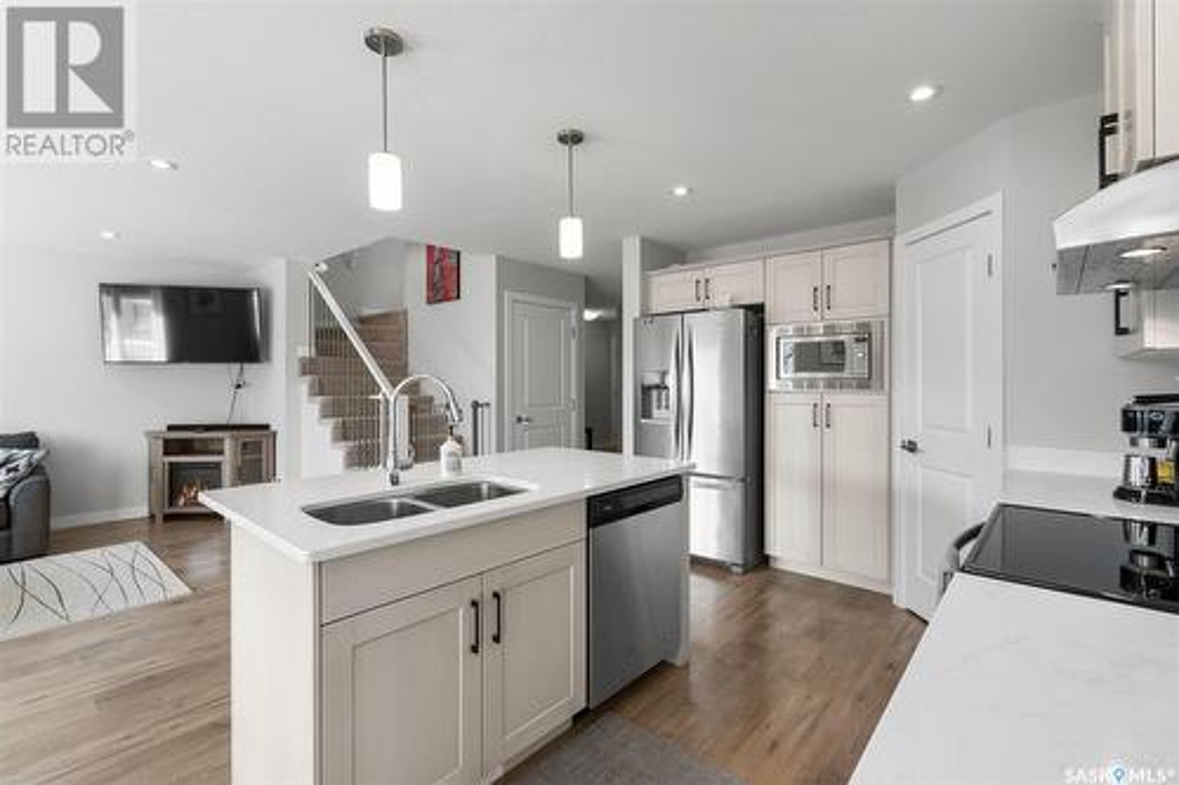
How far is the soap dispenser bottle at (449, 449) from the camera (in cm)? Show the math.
Opposite edges: (450, 427), (450, 476)
True size: about 19.6 cm
Size in the image = 476 - 427 = 49 px
Focal length: about 540 px
Depth = focal length * true size / size in the image = 540 * 19.6 / 49 = 216.0 cm
